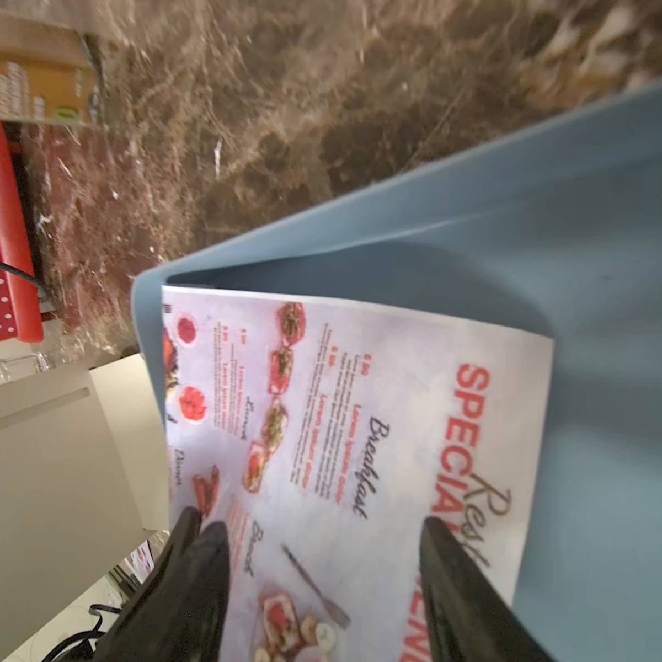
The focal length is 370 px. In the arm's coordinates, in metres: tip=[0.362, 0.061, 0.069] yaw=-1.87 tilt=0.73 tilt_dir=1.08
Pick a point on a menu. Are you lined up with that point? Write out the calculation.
Menu: at (352, 417)
Going straight down, the gripper lands at: (382, 483)
Offset right in the picture ≈ -0.016 m
Offset up in the picture ≈ 0.013 m
Picture right, in the arm's axes = (cos(yaw), sin(yaw)) = (cos(-1.87), sin(-1.87)) = (-0.295, -0.956)
Picture up, in the arm's axes = (-sin(yaw), cos(yaw)) = (0.956, -0.295)
Move = offset right * picture right + offset up * picture up = -0.016 * (-0.295, -0.956) + 0.013 * (0.956, -0.295) = (0.017, 0.011) m
Goal = tip + move = (0.362, 0.061) + (0.017, 0.011) = (0.379, 0.072) m
Length of the move = sqrt(0.017^2 + 0.011^2) = 0.02025 m
Lined up (within 0.02 m)? 0.02025 >= 0.02, so no
